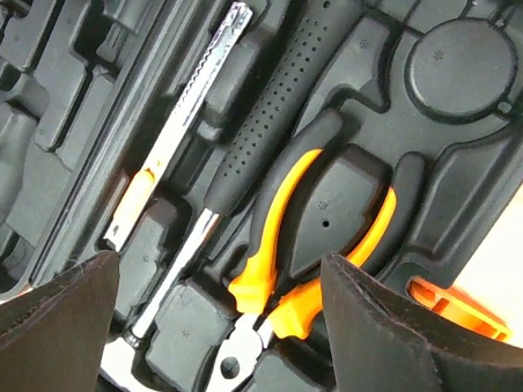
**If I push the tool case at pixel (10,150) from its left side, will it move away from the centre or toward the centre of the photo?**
toward the centre

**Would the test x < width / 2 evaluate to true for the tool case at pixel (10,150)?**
yes

